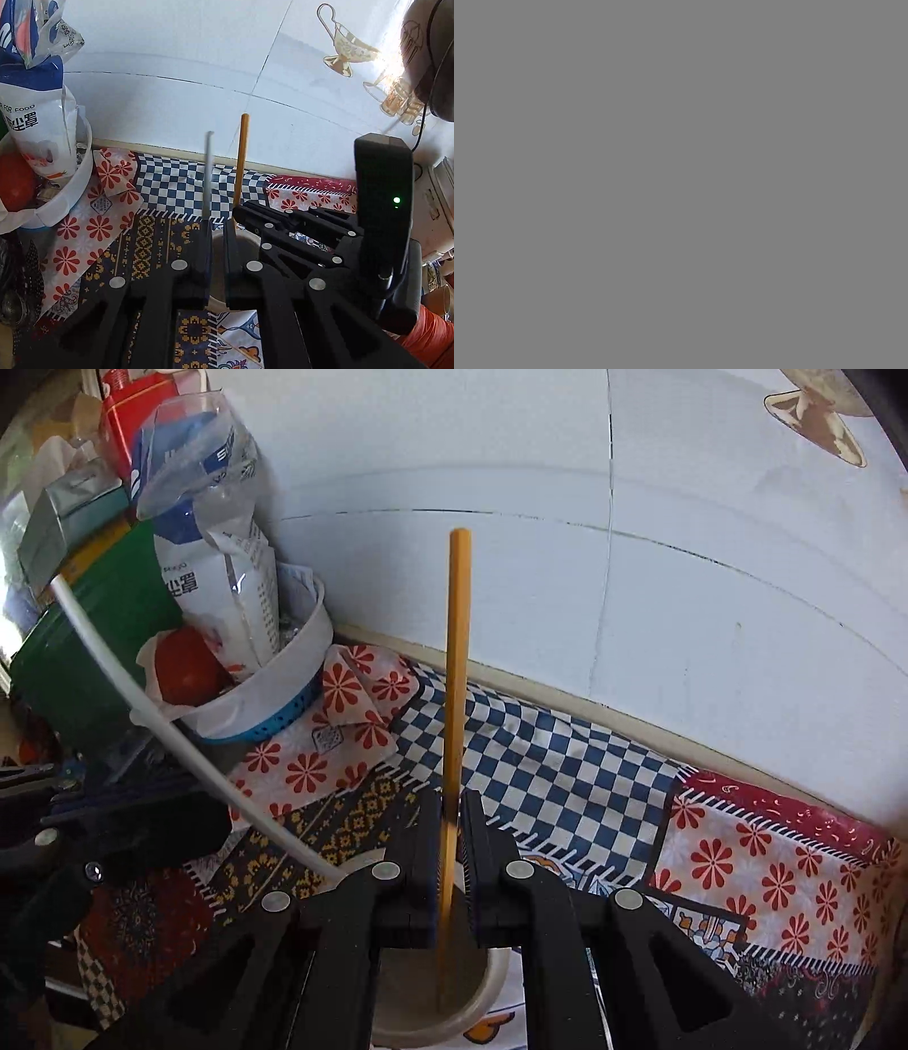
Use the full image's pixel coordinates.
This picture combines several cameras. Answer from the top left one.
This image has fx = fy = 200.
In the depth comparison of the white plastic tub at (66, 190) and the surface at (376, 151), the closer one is the surface at (376, 151).
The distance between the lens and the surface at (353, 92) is 0.238 metres.
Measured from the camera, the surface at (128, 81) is 0.220 metres away.
